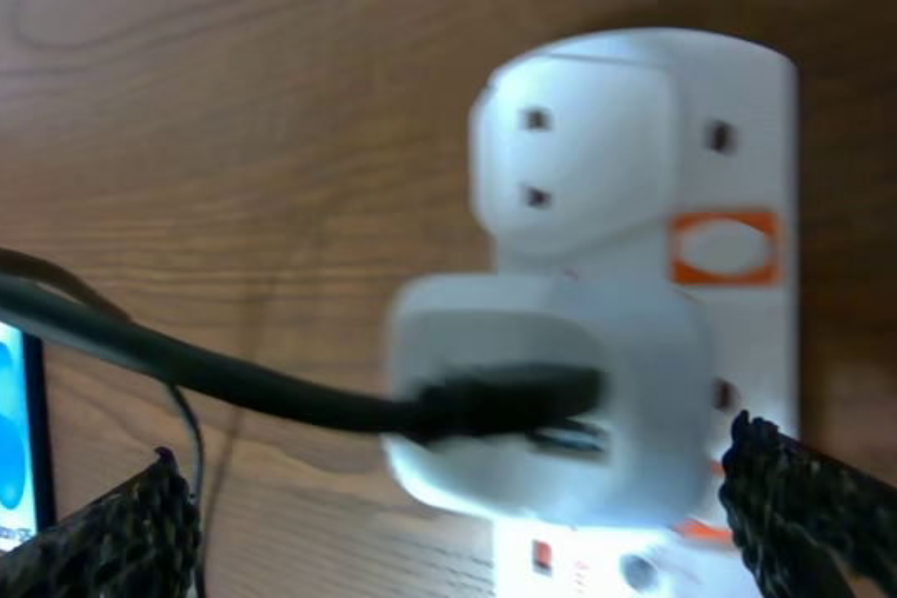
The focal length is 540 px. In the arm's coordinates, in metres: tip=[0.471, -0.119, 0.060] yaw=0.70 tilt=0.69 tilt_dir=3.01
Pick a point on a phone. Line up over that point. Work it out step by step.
Phone: at (15, 432)
Where the gripper would land: (467, 479)
Offset right in the picture ≈ -0.333 m
Offset up in the picture ≈ -0.033 m (measured in the arm's xy plane; from this camera angle, the point appears above the landing spot)
Picture right, in the arm's axes = (cos(yaw), sin(yaw)) = (cos(0.70), sin(0.70)) = (0.765, 0.644)
Picture up, in the arm's axes = (-sin(yaw), cos(yaw)) = (-0.644, 0.765)
Move = offset right × picture right + offset up × picture up = -0.333 × (0.765, 0.644) + (-0.033) × (-0.644, 0.765) = (-0.233, -0.240) m
Goal = tip + move = (0.471, -0.119) + (-0.233, -0.240) = (0.238, -0.359) m
Length of the move = √((-0.233)² + (-0.240)²) = 0.334 m
Lined up before moving (within 0.02 m)? 0.334 ≥ 0.02, so no
